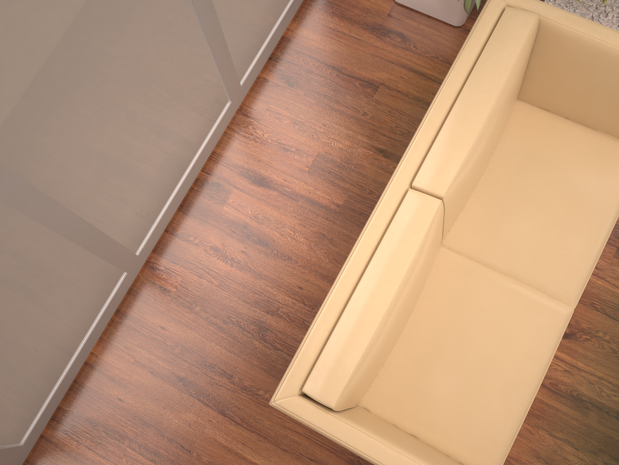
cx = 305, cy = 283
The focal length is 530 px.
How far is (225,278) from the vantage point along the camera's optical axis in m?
2.69

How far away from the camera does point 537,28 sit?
1.98m

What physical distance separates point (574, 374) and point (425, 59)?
1767mm

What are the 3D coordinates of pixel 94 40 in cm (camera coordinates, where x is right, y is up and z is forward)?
(-67, 77, 169)

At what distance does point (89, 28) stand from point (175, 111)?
0.68m

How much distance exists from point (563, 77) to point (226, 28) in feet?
4.72

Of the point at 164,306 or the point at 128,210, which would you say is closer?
the point at 128,210

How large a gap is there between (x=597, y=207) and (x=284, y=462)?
5.75ft

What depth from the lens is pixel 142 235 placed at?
2.58m

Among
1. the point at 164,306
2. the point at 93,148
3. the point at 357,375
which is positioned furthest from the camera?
the point at 164,306

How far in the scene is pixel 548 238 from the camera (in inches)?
85.9

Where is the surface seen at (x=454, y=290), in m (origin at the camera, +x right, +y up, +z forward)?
(0.61, -0.03, 2.18)

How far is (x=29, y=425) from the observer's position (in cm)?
246

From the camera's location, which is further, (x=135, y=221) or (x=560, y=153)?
(x=135, y=221)

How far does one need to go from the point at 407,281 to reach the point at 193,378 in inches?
50.5

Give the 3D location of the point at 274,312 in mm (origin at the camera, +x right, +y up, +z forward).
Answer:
(-155, -139, 2633)

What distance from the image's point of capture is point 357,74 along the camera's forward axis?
9.39 feet

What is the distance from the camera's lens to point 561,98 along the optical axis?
2.23m

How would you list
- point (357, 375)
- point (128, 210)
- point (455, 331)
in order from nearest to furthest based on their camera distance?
point (357, 375)
point (455, 331)
point (128, 210)

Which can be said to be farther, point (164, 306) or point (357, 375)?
point (164, 306)

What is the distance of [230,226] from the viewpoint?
8.99 ft

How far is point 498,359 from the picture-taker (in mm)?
2092

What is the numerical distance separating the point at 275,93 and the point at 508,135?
1245 millimetres
